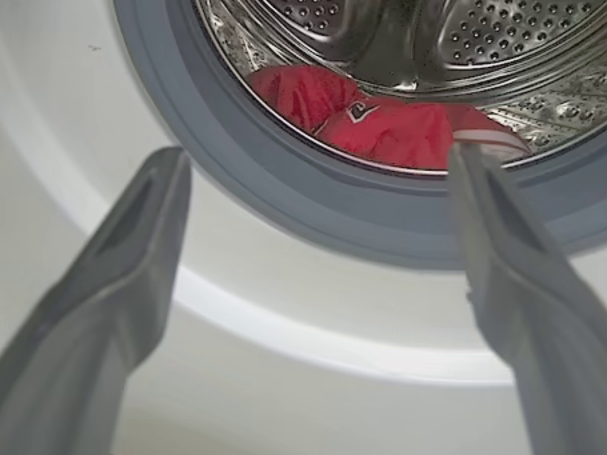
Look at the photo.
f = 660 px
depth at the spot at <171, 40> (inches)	13.5
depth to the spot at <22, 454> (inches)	2.7
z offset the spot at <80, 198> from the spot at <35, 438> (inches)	13.3
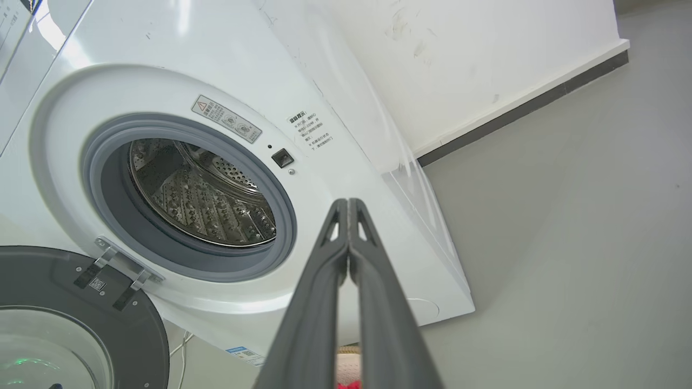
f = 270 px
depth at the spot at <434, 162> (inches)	39.2
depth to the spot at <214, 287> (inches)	21.5
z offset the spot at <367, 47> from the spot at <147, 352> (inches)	12.1
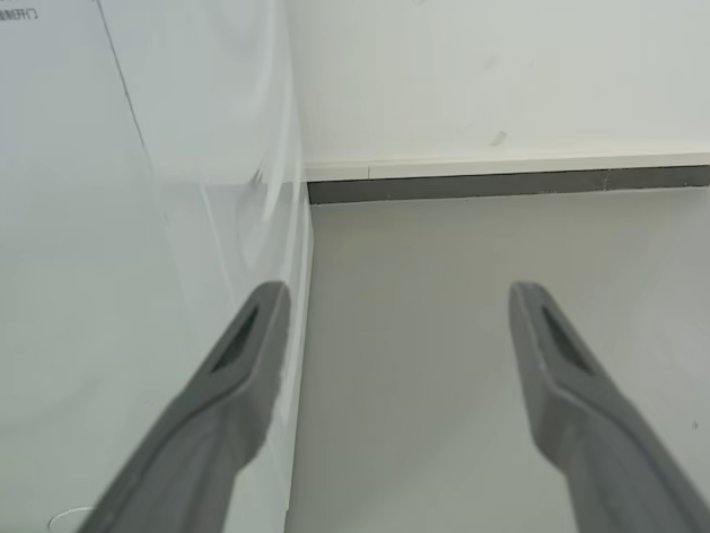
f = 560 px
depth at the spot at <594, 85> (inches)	31.7
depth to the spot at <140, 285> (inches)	10.7
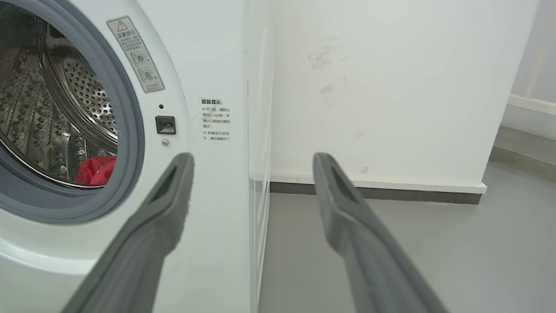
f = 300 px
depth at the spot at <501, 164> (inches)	51.6
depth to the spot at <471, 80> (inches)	34.1
